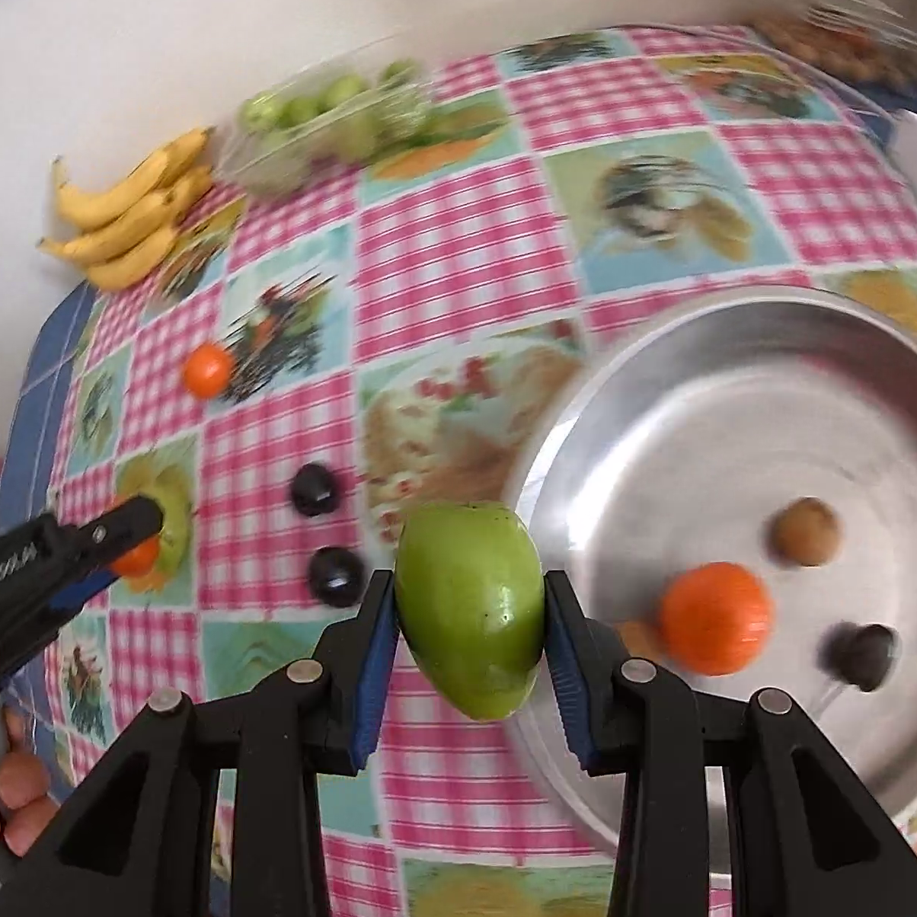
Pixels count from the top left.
If a laser pointer held at the green fruit at (468,578) put its dot on the tangerine at (714,619), in which direction across the image was it shining, right or left?
Right.
If this image were rotated 180 degrees, on which side of the green fruit at (468,578) would the tangerine at (714,619) be, right or left?
Left.
Gust hitting the silver plate at (756,399) on its outward-facing side: would it move left or right in the photo?
Left.
